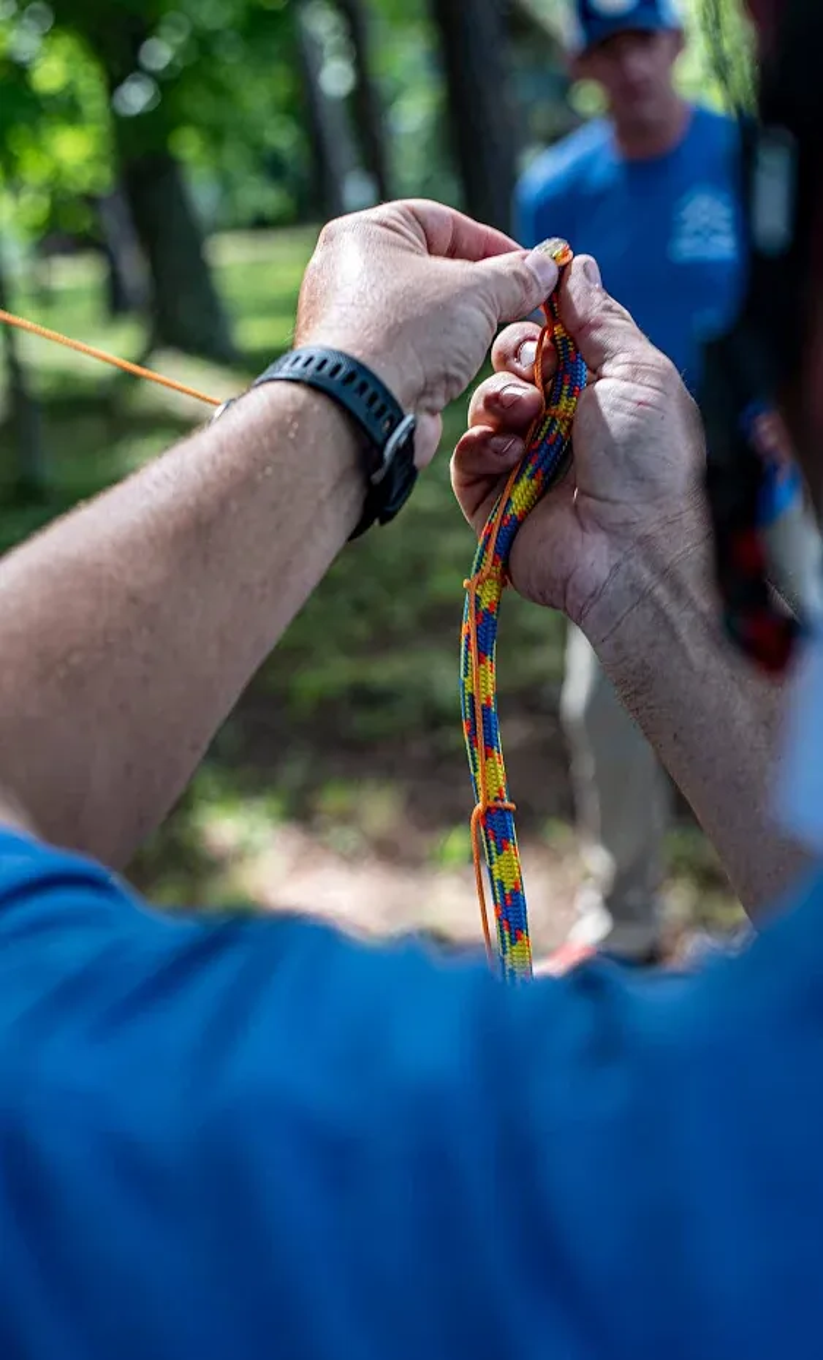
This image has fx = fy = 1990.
**Question:** For a two-finger grasp, how wide is the orange cord located at <475, 655> (meters)?
**Answer:** Roughly 0.002m.

**Question:** What's the grasp width for the multicolored climbing rope located at <484, 642> (meters)?
**Answer:** Roughly 0.011m.

**Question:** How far is the multicolored climbing rope located at <484, 642> away from the orange cord located at <475, 655> (meters)?
**Answer:** Roughly 0.007m.

**Question:** Could you estimate how far the black wristwatch located at <369, 420> is from the camera (meters)?
**Answer:** Roughly 0.624m.

